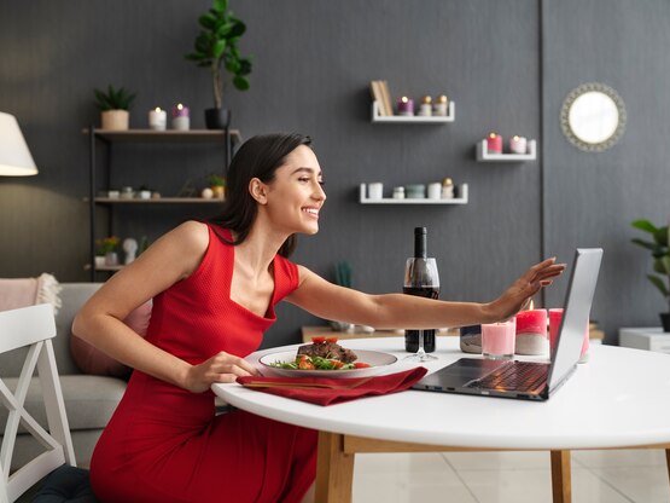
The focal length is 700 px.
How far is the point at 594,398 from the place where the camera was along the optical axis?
1.08 metres

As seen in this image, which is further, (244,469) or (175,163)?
(175,163)

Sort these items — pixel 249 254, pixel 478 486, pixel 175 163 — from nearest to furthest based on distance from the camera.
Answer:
pixel 249 254, pixel 478 486, pixel 175 163

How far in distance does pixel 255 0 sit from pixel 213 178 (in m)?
1.26

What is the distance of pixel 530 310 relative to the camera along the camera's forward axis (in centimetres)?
156

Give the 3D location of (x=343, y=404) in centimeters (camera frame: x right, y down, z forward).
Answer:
(1, 22, 102)

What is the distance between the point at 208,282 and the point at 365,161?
3.30 m

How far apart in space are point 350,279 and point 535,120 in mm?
1633

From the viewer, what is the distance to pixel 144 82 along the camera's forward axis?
14.9 ft

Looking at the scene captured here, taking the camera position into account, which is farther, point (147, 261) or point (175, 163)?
point (175, 163)

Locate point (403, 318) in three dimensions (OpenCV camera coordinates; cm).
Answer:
(16, 15, 161)

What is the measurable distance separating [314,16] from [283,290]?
3.40 metres

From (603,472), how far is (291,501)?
2010mm

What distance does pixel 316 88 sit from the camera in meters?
4.62

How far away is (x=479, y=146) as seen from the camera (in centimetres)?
456

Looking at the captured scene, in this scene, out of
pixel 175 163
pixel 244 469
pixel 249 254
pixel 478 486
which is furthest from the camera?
pixel 175 163

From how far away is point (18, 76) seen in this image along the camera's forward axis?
4.50 metres

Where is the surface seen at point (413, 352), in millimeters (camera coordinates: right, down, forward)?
(176, 226, 1578)

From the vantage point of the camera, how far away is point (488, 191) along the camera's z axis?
4685 mm

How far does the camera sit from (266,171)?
152 cm

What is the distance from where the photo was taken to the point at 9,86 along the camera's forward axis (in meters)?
4.49

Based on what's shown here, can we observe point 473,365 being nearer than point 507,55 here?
Yes

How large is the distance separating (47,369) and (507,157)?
355cm
